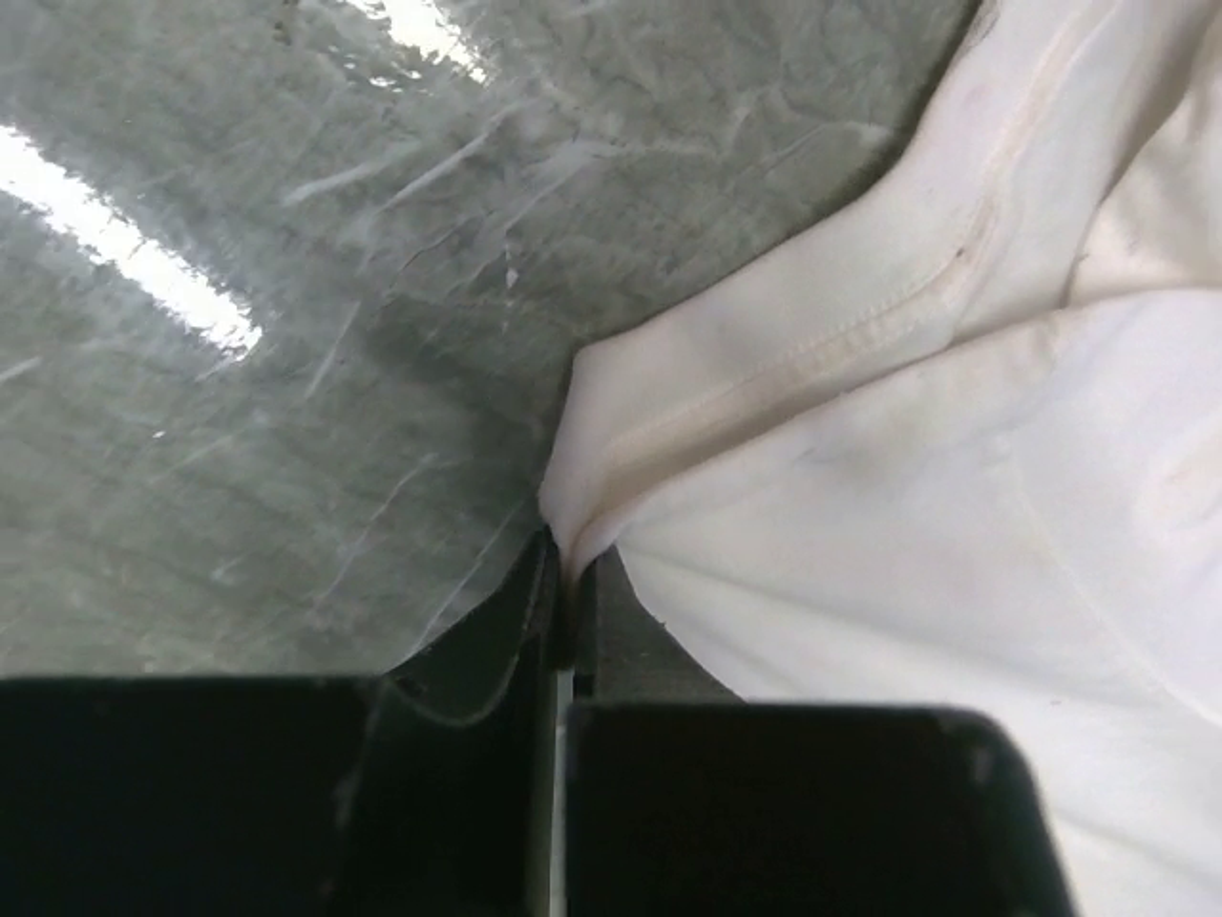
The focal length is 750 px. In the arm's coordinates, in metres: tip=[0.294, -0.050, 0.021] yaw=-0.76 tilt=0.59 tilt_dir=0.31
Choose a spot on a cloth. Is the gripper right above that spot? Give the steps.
Cloth: pixel (905, 467)
Going straight down, the gripper lands at: (568, 533)
Error right in the image ≈ 0.074 m
Error up in the image ≈ 0.011 m
Image right, in the arm's axes = (cos(yaw), sin(yaw)) = (cos(-0.76), sin(-0.76)) = (0.725, -0.689)
Image up, in the arm's axes = (-sin(yaw), cos(yaw)) = (0.689, 0.725)
Move = error right × image right + error up × image up = 0.074 × (0.725, -0.689) + 0.011 × (0.689, 0.725) = (0.061, -0.043) m
Target = tip + move = (0.294, -0.050) + (0.061, -0.043) = (0.355, -0.093) m
Length of the move = √(0.061² + (-0.043)²) = 0.075 m
Lined up (within 0.02 m)? 0.075 ≥ 0.02, so no
